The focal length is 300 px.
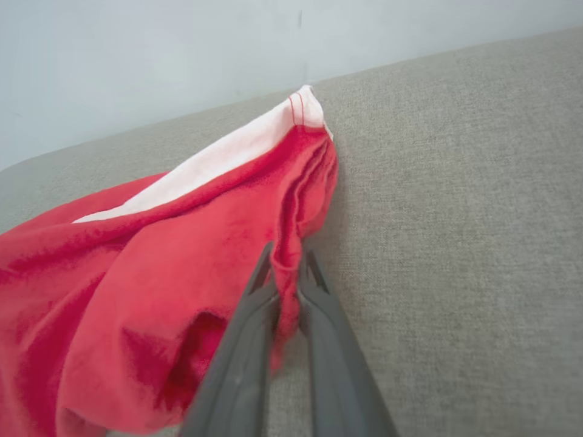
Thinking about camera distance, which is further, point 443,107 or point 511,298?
point 443,107

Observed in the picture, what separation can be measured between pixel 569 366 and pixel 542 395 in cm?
1.4

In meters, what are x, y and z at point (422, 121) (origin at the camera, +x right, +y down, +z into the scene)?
(0.082, -0.061, 0.189)

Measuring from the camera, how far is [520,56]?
19.7cm

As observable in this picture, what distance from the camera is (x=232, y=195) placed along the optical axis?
16.9cm

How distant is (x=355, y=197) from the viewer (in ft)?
0.550

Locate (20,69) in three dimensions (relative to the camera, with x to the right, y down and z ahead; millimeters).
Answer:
(-436, -240, 485)

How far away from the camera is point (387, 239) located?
0.144 meters

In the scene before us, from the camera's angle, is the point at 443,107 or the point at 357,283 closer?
the point at 357,283

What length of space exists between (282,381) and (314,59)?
15.46 inches

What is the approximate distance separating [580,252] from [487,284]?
0.037 m

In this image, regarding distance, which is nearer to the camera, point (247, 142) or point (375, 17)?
point (247, 142)

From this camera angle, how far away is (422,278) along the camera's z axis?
126 millimetres

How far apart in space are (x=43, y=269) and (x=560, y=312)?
0.267m

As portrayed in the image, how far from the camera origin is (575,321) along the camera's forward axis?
97mm

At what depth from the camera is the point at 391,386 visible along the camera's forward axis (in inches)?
4.19

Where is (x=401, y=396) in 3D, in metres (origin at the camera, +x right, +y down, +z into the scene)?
(0.041, 0.066, 0.103)

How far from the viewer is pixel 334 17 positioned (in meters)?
0.357

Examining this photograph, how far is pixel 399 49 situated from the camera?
14.58 inches

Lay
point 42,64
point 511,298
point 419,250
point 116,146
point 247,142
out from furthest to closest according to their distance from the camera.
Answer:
point 42,64
point 116,146
point 247,142
point 419,250
point 511,298

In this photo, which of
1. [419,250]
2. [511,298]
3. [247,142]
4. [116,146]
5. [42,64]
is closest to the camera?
[511,298]

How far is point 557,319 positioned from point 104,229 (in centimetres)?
22.9
